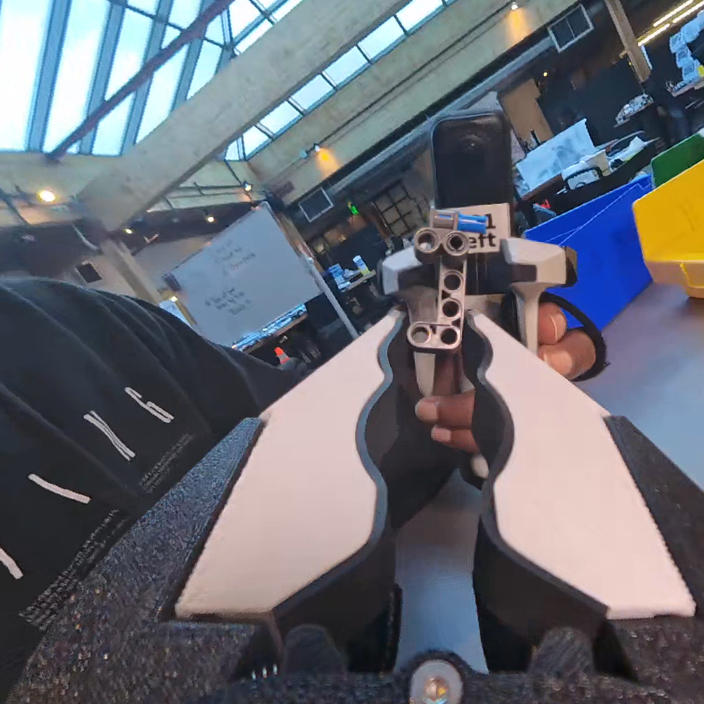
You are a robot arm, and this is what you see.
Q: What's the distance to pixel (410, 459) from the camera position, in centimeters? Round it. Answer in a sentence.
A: From the lens, pixel (410, 459) is about 40 centimeters away.
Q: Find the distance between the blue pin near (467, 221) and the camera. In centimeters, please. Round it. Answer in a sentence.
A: The blue pin near (467, 221) sits 14 centimeters from the camera.
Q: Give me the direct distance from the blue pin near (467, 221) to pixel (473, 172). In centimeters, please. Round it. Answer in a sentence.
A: As the crow flies, the blue pin near (467, 221) to pixel (473, 172) is 15 centimeters.
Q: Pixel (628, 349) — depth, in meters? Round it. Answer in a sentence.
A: Looking through the camera, pixel (628, 349) is about 0.41 meters away.
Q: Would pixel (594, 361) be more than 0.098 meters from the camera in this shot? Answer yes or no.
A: Yes
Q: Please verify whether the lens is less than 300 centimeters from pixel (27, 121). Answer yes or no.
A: No
